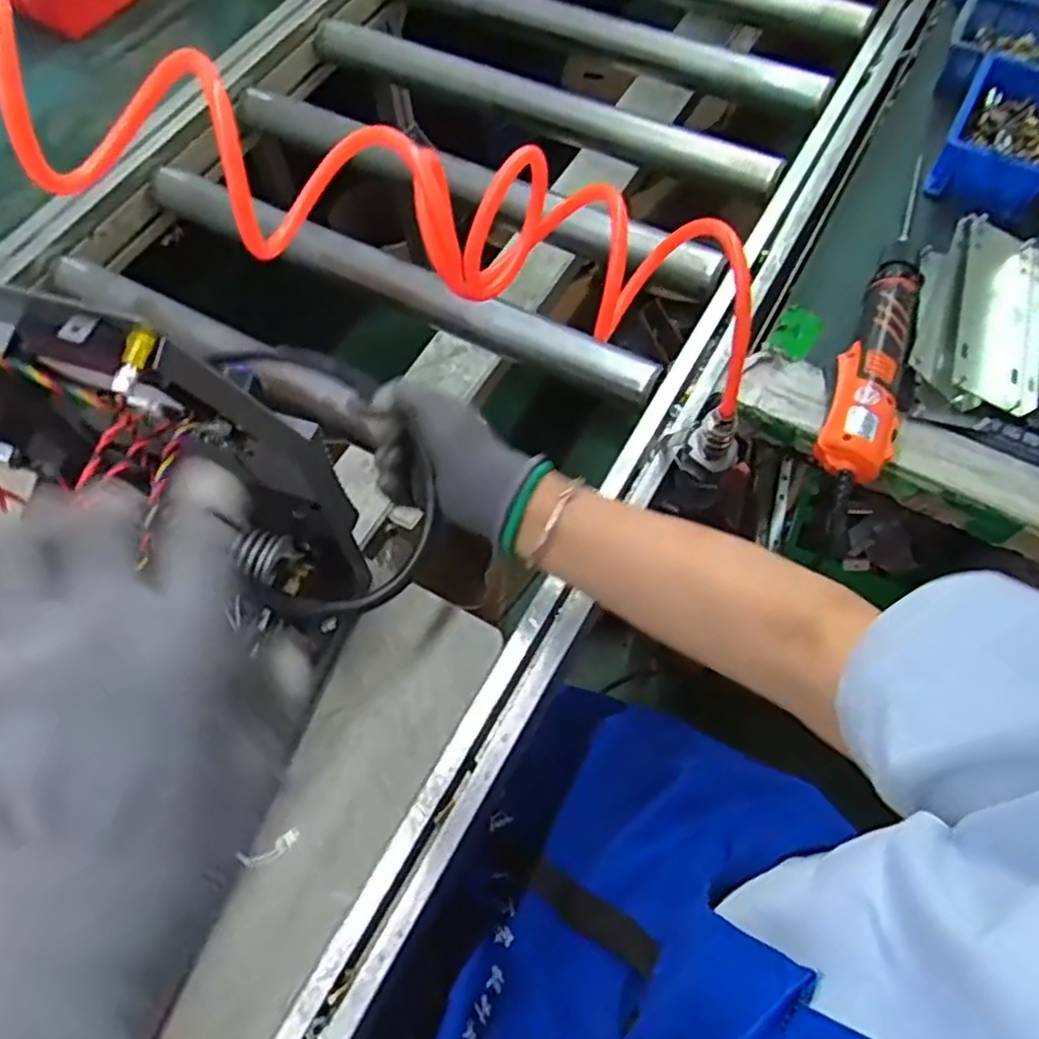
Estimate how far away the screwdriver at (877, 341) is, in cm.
58.8
